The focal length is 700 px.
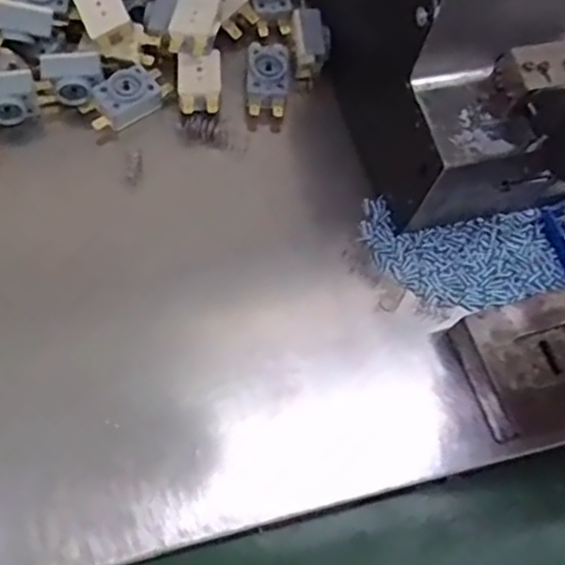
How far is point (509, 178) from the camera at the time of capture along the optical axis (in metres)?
0.39

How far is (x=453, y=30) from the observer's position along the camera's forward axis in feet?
1.15

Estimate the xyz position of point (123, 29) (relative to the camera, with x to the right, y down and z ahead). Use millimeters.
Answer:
(-98, -155, 412)

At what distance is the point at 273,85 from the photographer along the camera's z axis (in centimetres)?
43.8

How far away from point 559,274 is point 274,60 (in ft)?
0.71

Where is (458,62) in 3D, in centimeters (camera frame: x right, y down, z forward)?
(9.0, -11.5, 37.0)

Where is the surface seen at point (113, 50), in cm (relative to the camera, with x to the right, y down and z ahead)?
(-10.6, -14.5, 42.1)

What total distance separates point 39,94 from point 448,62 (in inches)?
9.67

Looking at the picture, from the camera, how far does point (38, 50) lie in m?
0.42

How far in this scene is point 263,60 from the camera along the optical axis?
43.9 cm

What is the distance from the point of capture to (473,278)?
419 millimetres

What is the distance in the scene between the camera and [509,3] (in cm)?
34.3

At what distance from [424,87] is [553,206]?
0.415 ft

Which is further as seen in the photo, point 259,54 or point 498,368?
point 259,54

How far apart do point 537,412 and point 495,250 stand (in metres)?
0.10

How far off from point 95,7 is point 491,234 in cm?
27.5

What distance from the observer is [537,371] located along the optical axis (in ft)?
1.27

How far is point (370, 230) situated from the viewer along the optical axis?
0.43 metres
